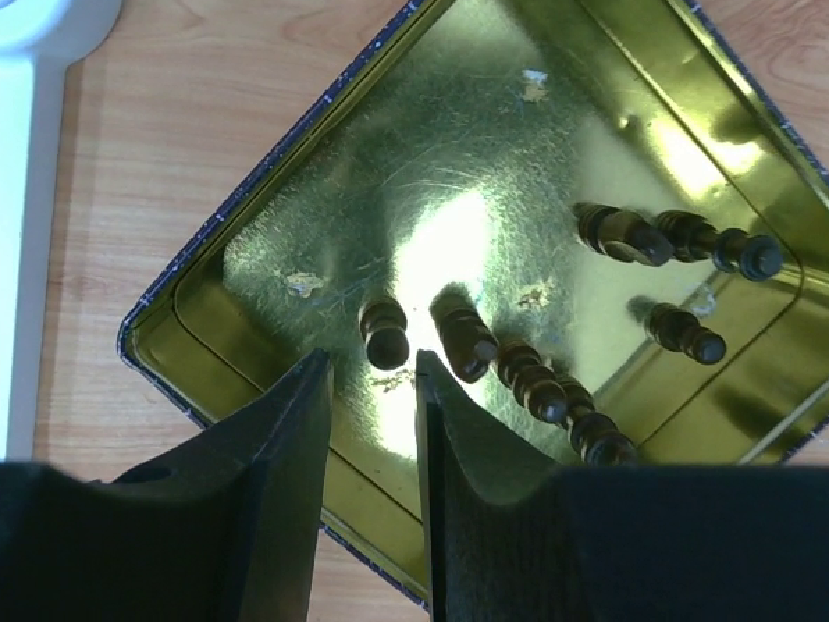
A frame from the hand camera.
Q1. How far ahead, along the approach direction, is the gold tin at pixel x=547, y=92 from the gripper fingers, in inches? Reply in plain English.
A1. Measured along the approach axis, the fingertips are short of the gold tin at pixel x=547, y=92 by 3.8 in.

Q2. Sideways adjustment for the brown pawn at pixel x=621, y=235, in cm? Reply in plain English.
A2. The arm's lateral step to align the jaws with the brown pawn at pixel x=621, y=235 is 7.3 cm right.

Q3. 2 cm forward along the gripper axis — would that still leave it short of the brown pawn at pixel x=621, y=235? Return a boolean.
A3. true

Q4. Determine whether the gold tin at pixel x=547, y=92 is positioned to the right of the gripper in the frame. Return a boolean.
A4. true

